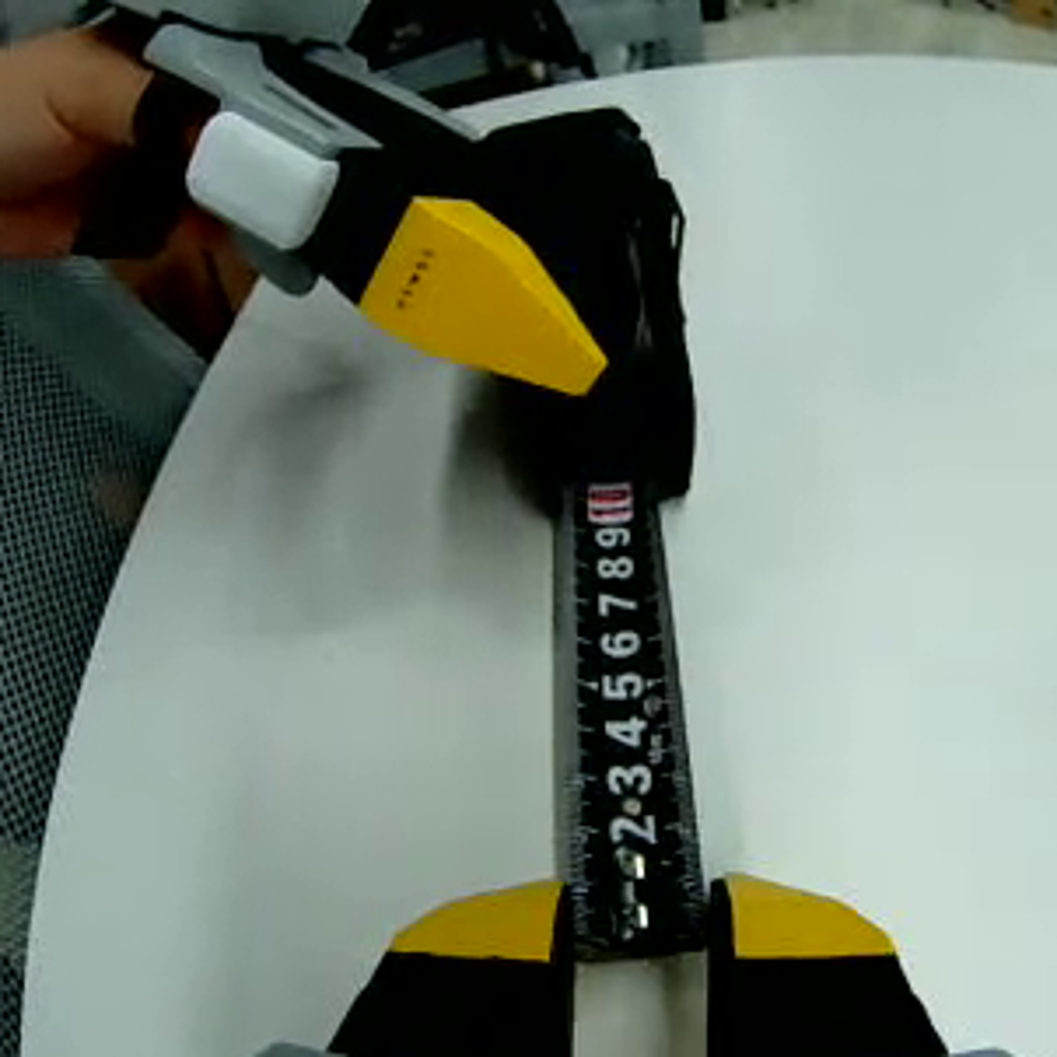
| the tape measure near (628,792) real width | 2.2 cm |
